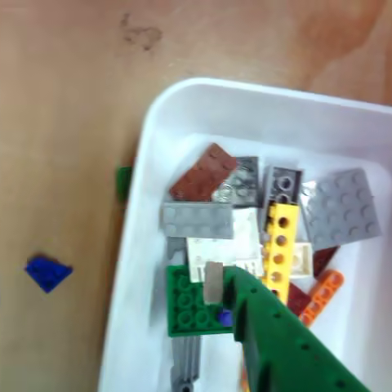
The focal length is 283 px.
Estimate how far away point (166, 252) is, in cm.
18.2
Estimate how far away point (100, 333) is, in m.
0.191
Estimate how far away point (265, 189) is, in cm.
17.8
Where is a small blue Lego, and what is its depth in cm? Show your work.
Position in the image: (49, 273)
Edges: (35, 254), (60, 282)
Apparent span = √((60 − 35)² + (282 − 254)²) = 38 px
Actual span ≈ 2.5 cm
Depth = focal length × actual span ÷ apparent span = 283 × 2.5 ÷ 38 = 18.6 cm
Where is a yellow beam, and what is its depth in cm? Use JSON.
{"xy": [279, 249], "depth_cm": 17.1}
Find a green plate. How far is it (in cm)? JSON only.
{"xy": [186, 305], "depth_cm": 16.9}
